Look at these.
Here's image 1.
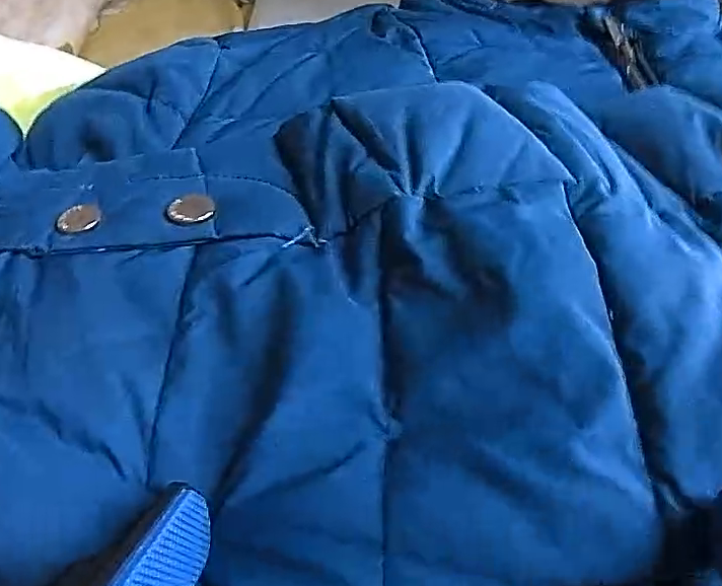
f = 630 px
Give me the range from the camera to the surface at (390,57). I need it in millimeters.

Roughly 259 millimeters.

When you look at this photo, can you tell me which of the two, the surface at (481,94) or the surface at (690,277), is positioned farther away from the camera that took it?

I'd go with the surface at (481,94).

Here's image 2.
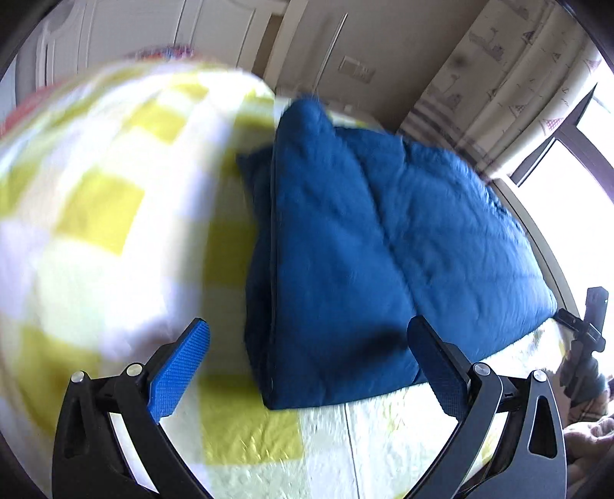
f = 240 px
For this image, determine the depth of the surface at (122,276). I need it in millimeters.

It's 97 millimeters away.

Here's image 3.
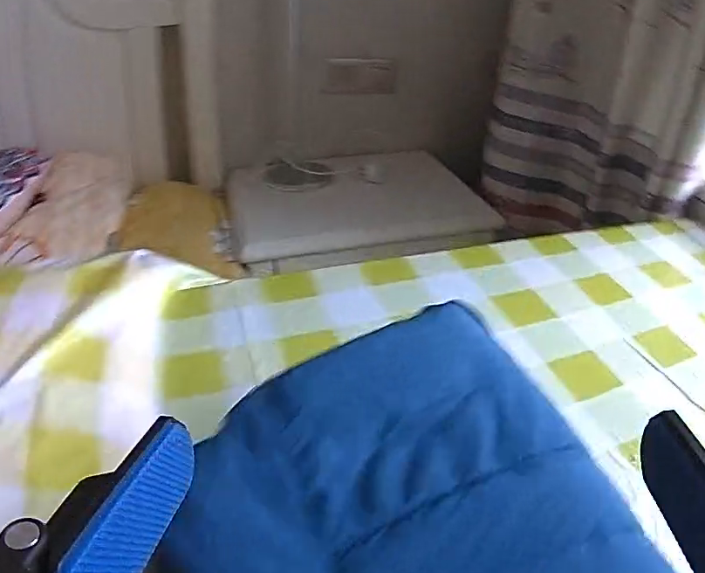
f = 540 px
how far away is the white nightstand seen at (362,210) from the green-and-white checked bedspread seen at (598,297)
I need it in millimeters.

I get 585 millimeters.

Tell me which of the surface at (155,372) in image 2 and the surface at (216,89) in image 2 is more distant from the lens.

The surface at (216,89) in image 2 is farther.

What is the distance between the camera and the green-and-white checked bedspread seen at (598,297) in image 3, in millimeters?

About 575 millimeters from the camera.

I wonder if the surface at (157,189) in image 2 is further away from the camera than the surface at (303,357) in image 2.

yes

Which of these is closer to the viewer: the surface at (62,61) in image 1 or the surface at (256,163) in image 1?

Should be the surface at (256,163) in image 1.

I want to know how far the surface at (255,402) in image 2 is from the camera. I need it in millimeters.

Somewhere near 111 millimeters.

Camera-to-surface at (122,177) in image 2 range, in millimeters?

About 117 millimeters from the camera.

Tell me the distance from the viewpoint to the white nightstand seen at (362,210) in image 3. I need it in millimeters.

It's roughly 1070 millimeters from the lens.

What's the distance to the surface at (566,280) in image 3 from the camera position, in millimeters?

Somewhere near 601 millimeters.

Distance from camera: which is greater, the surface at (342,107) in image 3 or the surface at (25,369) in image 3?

I'd go with the surface at (342,107) in image 3.

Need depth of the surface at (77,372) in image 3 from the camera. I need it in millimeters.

It's roughly 400 millimeters from the lens.

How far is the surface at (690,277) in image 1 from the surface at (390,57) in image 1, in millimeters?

Approximately 176 millimeters.

